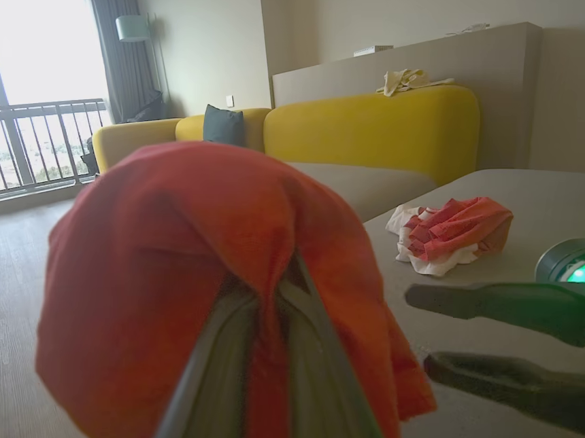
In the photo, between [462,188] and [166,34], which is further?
[166,34]

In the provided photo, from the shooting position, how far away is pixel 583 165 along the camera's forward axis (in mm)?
1314

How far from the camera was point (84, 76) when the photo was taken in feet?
9.695

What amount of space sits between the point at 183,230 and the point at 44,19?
148.55 inches

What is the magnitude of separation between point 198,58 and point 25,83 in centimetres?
158.9

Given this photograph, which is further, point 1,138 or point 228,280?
point 1,138

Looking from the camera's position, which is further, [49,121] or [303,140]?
[49,121]

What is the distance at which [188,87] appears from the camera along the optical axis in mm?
2740

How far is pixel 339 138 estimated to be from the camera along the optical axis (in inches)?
59.88

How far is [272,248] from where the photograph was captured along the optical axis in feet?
0.304

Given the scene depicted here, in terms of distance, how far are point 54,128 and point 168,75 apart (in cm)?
117.3

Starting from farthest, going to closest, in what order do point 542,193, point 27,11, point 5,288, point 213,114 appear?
1. point 27,11
2. point 213,114
3. point 5,288
4. point 542,193

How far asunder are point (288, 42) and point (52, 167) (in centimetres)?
245.4

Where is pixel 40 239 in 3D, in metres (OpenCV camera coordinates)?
(-1.553, 0.128, 1.957)

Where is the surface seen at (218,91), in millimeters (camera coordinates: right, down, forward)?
(-562, -970, 2458)

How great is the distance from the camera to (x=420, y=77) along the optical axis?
53.82 inches

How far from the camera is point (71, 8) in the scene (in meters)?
2.774

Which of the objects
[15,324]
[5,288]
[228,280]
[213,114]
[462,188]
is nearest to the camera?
[228,280]

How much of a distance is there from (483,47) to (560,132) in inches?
18.63

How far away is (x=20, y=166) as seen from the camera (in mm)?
2778

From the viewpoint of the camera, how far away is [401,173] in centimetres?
122.6

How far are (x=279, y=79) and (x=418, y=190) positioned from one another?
126.4 cm

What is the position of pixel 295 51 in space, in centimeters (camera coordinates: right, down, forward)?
(1.9, -113.9, 220.4)
